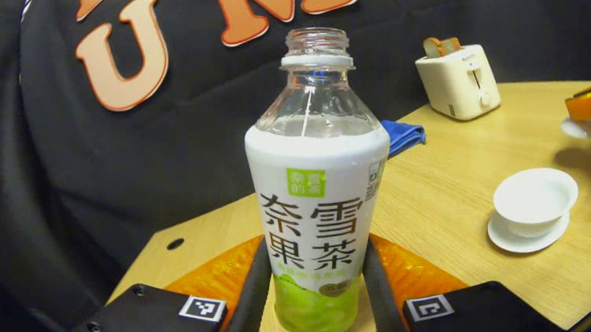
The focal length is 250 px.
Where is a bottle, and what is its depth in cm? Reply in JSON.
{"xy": [315, 142], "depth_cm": 8.3}
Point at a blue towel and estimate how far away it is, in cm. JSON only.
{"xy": [406, 134], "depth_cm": 54.3}
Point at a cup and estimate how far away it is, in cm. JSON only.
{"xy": [522, 195], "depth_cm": 17.4}
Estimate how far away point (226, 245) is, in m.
0.417
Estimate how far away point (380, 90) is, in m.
0.691
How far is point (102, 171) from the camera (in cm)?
55.2
